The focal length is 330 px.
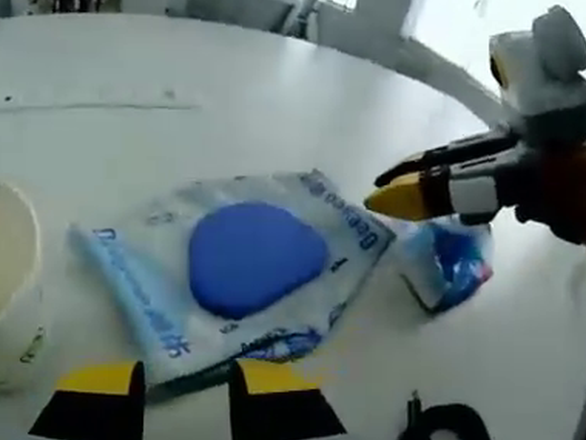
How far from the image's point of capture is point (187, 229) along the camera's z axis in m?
0.195

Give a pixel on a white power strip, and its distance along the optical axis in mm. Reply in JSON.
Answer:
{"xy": [79, 102], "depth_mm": 272}

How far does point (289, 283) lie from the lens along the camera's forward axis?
0.195 m

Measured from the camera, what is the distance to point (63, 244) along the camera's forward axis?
0.547 ft

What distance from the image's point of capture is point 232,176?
0.261m

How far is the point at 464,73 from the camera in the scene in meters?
1.815

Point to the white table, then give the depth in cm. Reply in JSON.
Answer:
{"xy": [187, 138], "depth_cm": 28.2}

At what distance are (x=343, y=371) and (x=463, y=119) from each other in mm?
699

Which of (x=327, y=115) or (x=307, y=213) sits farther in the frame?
(x=327, y=115)

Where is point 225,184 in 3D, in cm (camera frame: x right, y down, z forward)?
(-5.2, -2.7, 24.7)

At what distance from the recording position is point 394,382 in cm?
18.5

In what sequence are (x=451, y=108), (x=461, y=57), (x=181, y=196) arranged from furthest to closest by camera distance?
(x=461, y=57)
(x=451, y=108)
(x=181, y=196)

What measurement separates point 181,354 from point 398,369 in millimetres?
139

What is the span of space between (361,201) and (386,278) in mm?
84

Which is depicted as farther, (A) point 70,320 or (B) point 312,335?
(B) point 312,335

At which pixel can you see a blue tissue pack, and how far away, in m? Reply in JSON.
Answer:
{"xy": [451, 263], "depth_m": 0.263}

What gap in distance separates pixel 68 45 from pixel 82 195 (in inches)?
14.57

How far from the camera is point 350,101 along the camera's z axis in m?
0.472

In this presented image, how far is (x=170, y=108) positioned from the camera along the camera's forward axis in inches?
12.14

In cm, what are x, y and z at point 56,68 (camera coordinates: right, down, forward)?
(-30.0, -20.3, 31.1)
